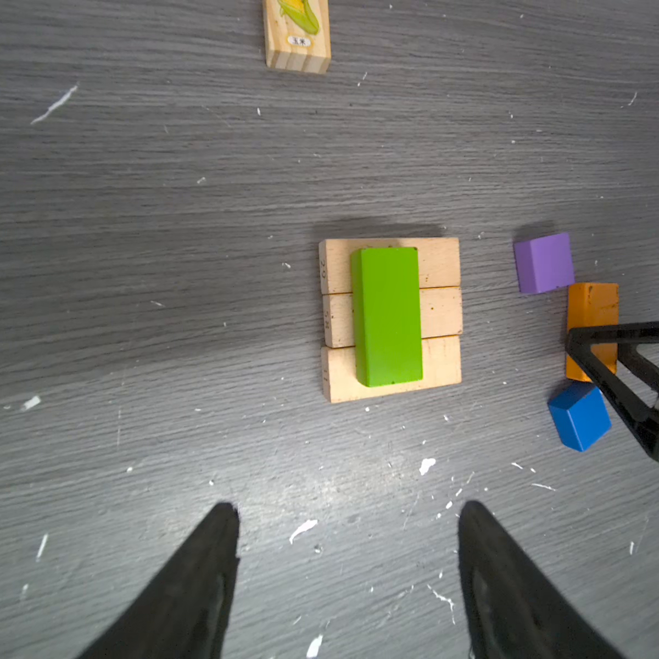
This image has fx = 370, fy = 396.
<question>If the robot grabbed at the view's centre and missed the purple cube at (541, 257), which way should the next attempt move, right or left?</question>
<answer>right</answer>
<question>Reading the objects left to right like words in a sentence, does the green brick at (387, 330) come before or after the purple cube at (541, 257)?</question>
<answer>before</answer>
